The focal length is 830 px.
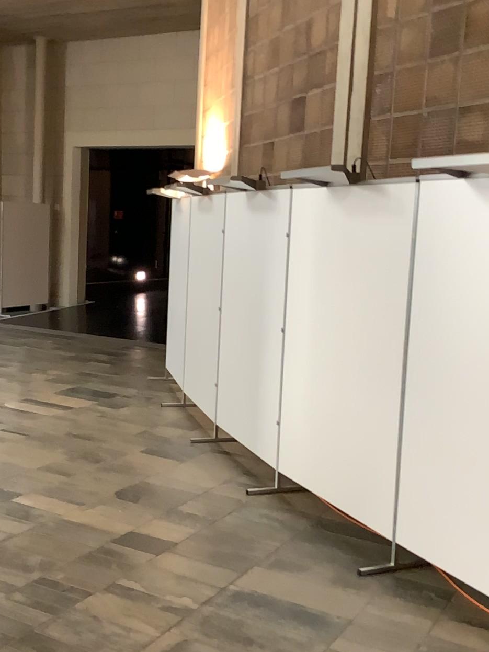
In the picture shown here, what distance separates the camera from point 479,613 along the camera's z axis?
3752mm

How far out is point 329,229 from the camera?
187 inches

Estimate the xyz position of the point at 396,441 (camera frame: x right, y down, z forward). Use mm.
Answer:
(756, 572, 4229)

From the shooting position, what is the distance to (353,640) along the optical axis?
11.4 ft

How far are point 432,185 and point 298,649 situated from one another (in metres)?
2.14

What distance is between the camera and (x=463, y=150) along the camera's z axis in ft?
13.6

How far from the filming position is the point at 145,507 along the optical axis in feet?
15.9

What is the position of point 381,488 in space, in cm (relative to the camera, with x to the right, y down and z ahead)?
(70, 83, 437)

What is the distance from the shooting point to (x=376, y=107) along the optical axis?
477 centimetres

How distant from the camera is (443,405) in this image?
12.9 ft

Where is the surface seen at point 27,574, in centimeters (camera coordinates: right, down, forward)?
(-101, 116, 386)

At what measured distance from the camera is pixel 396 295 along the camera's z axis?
4175mm

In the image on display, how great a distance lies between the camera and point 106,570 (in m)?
3.97
